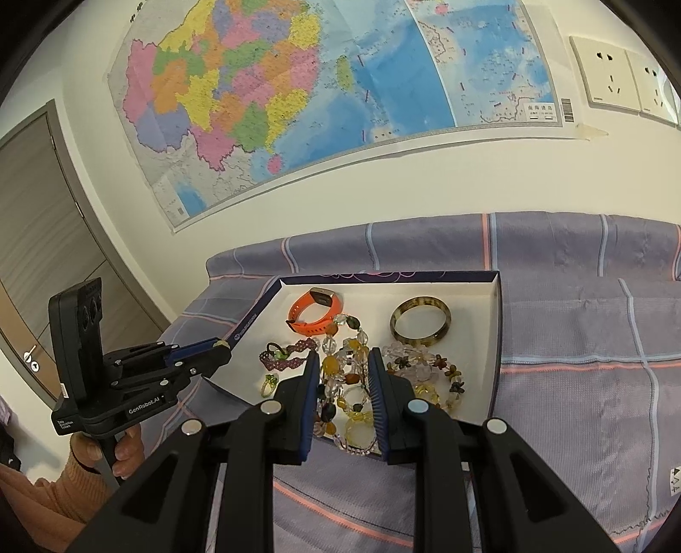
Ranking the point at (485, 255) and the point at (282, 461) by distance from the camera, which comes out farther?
the point at (485, 255)
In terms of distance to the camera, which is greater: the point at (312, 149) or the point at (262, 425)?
the point at (312, 149)
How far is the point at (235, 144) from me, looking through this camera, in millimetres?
around 370 mm
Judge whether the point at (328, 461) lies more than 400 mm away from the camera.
no
